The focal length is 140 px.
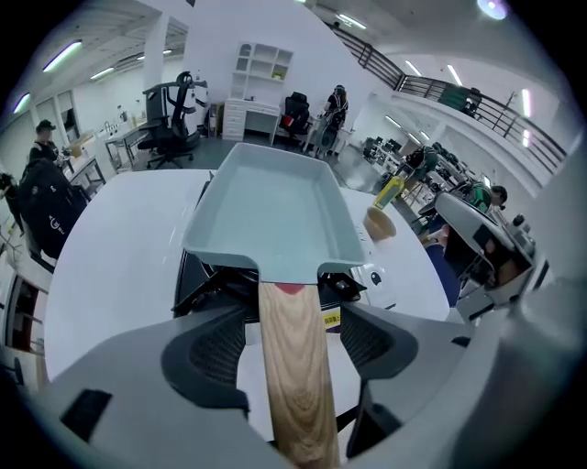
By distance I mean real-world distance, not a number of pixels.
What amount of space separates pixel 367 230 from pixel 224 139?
297.0 centimetres

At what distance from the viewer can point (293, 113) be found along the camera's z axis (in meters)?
2.249

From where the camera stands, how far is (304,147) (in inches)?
108.23

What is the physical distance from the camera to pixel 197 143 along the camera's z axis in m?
1.785

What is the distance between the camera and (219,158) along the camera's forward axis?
1.761 m

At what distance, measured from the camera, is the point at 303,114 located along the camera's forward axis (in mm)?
2270

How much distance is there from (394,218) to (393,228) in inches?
8.75

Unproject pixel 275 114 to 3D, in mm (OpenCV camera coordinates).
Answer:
(-318, -2231, 2062)

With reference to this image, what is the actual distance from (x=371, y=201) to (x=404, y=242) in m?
0.211

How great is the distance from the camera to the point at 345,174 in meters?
2.761

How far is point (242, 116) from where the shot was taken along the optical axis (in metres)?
1.949

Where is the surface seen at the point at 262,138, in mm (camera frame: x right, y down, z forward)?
(-662, -2137, 2646)

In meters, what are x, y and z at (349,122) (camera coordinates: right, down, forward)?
(1.445, -2.880, 2.777)

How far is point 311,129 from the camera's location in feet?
7.976

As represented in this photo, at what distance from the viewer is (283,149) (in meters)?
2.548

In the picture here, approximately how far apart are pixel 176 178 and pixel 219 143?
249.2 centimetres
